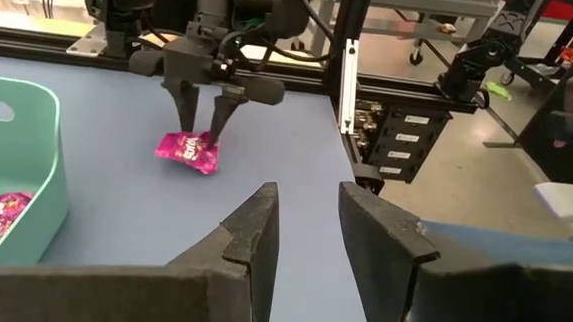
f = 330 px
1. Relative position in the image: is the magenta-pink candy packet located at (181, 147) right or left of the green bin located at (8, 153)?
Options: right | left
right
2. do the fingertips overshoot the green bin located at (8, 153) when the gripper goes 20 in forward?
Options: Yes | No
Yes
